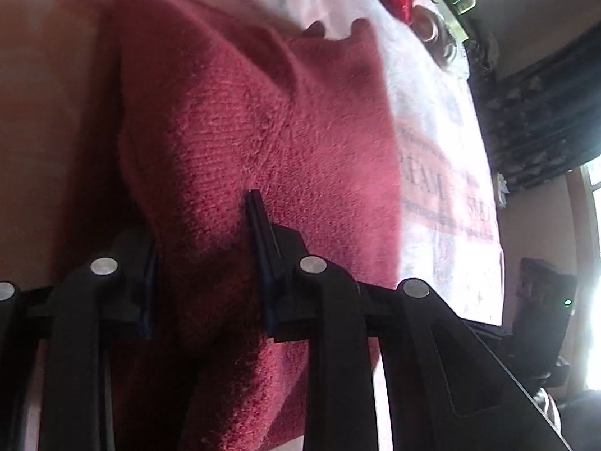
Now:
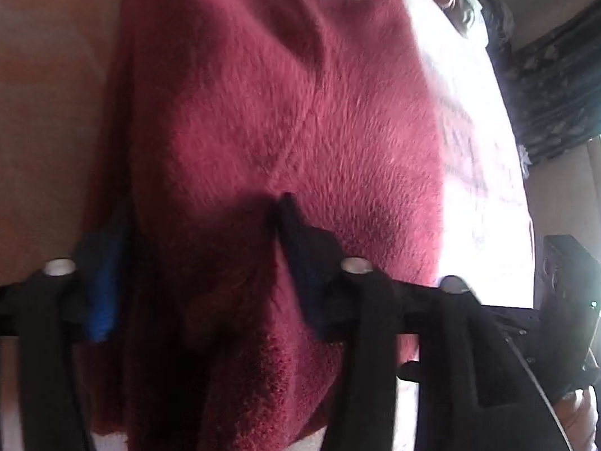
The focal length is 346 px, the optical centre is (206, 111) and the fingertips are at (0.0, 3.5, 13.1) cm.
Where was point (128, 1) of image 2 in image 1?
[104, 41]
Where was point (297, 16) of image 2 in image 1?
[269, 53]
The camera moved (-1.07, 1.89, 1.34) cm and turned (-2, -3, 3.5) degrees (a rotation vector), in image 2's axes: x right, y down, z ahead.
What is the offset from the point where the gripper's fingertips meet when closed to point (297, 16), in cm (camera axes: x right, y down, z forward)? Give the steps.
Match in image 1: (269, 53)
Lens distortion: too large to triangulate
Depth by eye ≈ 19.9 cm
Right of the camera ≈ 5.5 cm
Down from the camera ≈ -5.8 cm
Offset = (right, down, depth) - fingertips = (5.5, -5.8, 19.9) - (0.0, 3.5, 13.1) = (5.5, -9.3, 6.8) cm
Would closing now pinch that exact spot? no
